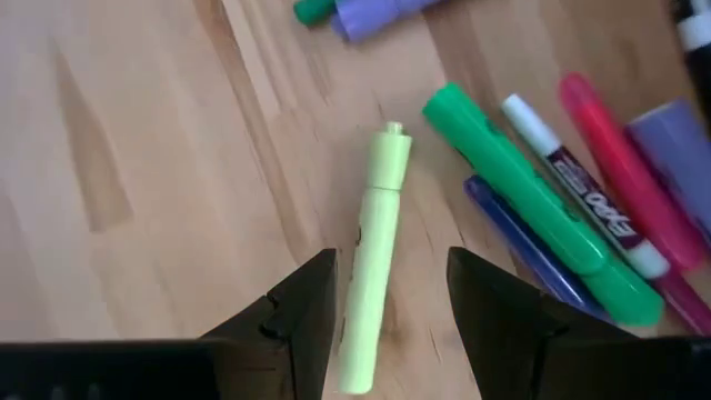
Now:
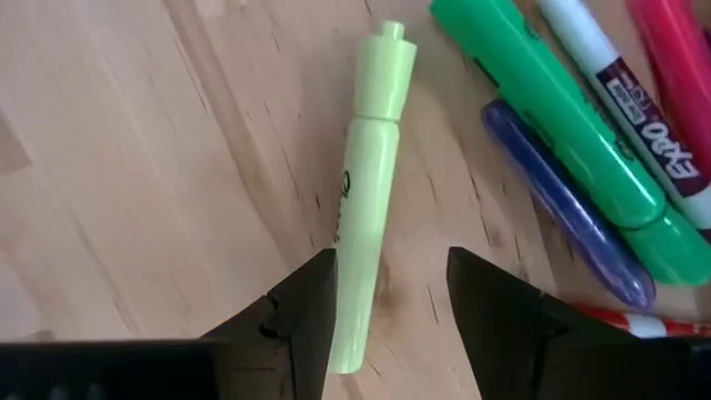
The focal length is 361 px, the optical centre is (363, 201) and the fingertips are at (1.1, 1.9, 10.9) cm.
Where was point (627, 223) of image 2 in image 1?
[582, 271]
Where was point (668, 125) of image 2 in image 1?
[606, 195]
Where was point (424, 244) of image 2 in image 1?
[425, 288]
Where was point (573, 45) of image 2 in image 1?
[530, 138]
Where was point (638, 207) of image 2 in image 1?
[588, 257]
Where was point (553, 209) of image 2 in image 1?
[525, 260]
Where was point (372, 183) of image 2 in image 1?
[379, 235]
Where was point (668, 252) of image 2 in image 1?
[620, 295]
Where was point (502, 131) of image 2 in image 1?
[480, 199]
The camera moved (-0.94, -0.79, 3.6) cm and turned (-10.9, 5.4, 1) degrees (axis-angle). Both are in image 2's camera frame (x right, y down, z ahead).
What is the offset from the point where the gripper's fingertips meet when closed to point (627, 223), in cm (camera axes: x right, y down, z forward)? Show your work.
Same point in image 1: (582, 271)
Lens distortion: small
Without the rotation = (582, 271) rotated by (10.9, -5.4, -1) degrees = (535, 196)
Parallax in x = 535 - 627 = -92 px
Pixels from centre = 535 - 363 = 172 px
Depth = (focal length · move right - pixels from centre · move ahead) / parallax = (361 · (-0.94) - 172 · 3.6) / (-92) = (-339.34 - 619.2) / (-92) = -958.54 / (-92) = 10.4 cm
Right of the camera = (x - centre x) · depth / focal length = (627 - 363) · 10.4 / 361 = 7.6 cm
Down from the camera = (y - centre y) · depth / focal length = (223 - 201) · 10.4 / 361 = 0.6 cm
From the fingertips = (right, down, depth) - fingertips = (7.6, 0.6, 10.4) - (1.1, 1.9, 10.9) = (6.5, -1.3, -0.5) cm
Is that point where the fingertips would close? no
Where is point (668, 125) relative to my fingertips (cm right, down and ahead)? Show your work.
Same point in image 1: (606, 195)
Lens distortion: small
Without the rotation = (606, 195) rotated by (10.9, -5.4, -1) degrees = (563, 124)
Parallax in x = 563 - 668 = -105 px
Pixels from centre = 563 - 363 = 200 px
Depth = (focal length · move right - pixels from centre · move ahead) / parallax = (361 · (-0.94) - 200 · 3.6) / (-105) = (-339.34 - 720) / (-105) = -1059.34 / (-105) = 10.1 cm
Right of the camera = (x - centre x) · depth / focal length = (668 - 363) · 10.1 / 361 = 8.5 cm
Down from the camera = (y - centre y) · depth / focal length = (125 - 201) · 10.1 / 361 = -2.1 cm
From the fingertips = (right, down, depth) - fingertips = (8.5, -2.1, 10.1) - (1.1, 1.9, 10.9) = (7.4, -4.0, -0.8) cm
Is that point where the fingertips would close? no
